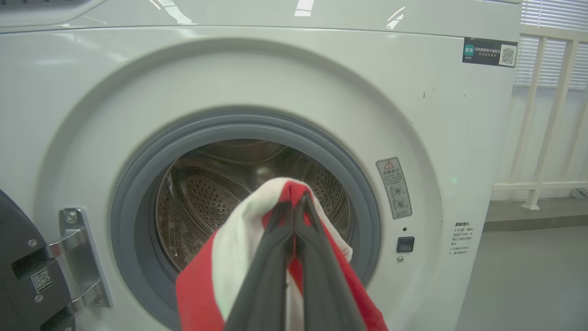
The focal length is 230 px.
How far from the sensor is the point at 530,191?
129.5 cm

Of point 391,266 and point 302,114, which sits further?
point 391,266

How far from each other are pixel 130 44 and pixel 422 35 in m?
0.28

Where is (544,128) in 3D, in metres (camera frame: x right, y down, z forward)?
(1.422, -0.178, 1.194)

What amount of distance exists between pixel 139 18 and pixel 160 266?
1.030 ft

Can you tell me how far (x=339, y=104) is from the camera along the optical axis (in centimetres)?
23.6

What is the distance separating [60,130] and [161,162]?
0.10 m

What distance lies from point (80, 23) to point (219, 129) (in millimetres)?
160

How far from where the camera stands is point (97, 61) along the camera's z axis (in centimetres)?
19.9

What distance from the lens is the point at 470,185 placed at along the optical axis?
257 millimetres

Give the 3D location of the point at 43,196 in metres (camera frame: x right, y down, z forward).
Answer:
(-0.269, 0.039, 0.227)

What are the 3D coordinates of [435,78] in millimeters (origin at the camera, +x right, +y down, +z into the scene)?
(147, -84, 227)

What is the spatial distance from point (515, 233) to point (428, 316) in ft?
4.30

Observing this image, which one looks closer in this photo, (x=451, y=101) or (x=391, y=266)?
(x=451, y=101)

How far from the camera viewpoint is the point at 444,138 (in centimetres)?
24.1

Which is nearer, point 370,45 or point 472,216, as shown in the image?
point 370,45

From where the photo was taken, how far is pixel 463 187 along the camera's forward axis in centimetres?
25.6

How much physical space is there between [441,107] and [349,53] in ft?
0.38

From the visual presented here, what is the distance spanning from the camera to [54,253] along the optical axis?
8.48 inches

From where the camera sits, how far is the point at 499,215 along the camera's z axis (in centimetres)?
124.4

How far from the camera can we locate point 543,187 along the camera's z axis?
126.8cm
